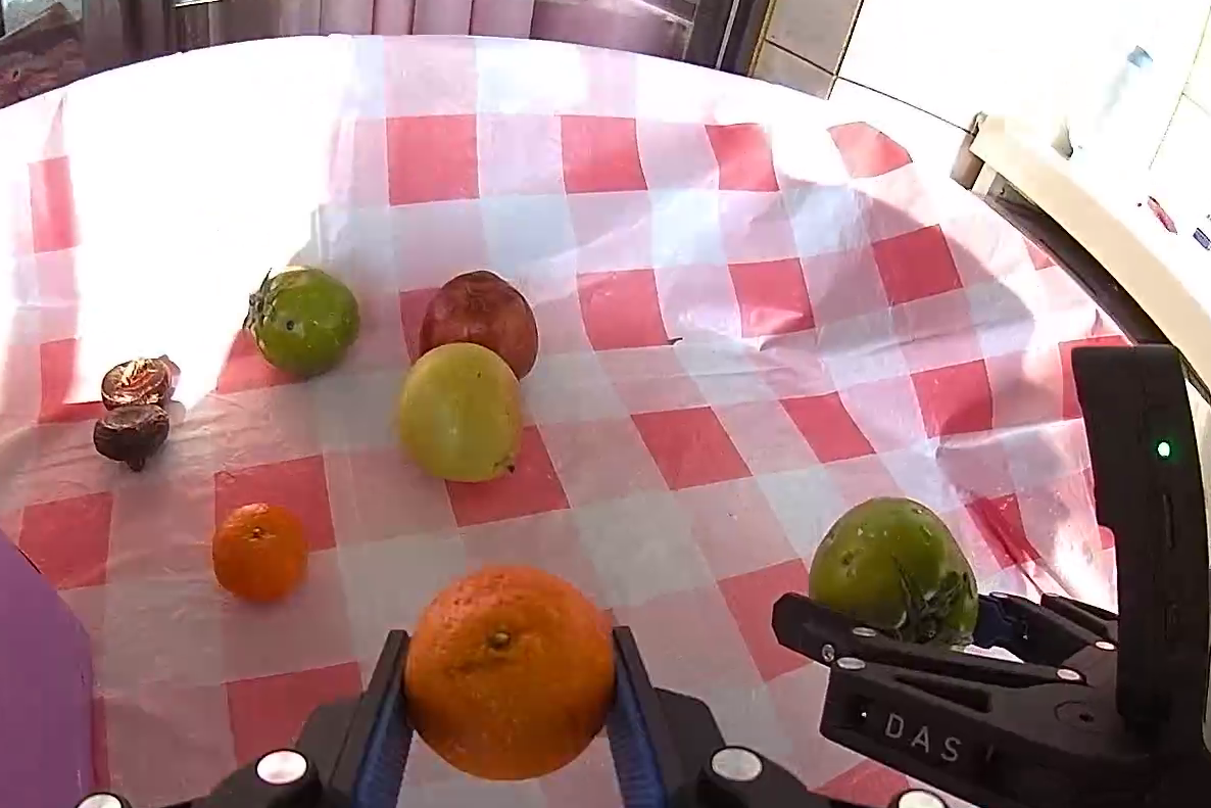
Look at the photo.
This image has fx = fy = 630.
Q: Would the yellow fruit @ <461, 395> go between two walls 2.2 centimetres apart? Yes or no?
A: no
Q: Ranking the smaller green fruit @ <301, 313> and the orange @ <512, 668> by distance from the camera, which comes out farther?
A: the smaller green fruit
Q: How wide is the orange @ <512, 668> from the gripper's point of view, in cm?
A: 4 centimetres
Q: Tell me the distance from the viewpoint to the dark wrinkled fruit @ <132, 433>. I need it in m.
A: 0.26 metres
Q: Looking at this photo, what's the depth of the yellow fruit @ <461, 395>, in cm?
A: 26 centimetres
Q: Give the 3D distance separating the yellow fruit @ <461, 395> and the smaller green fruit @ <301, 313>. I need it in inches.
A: 4 inches
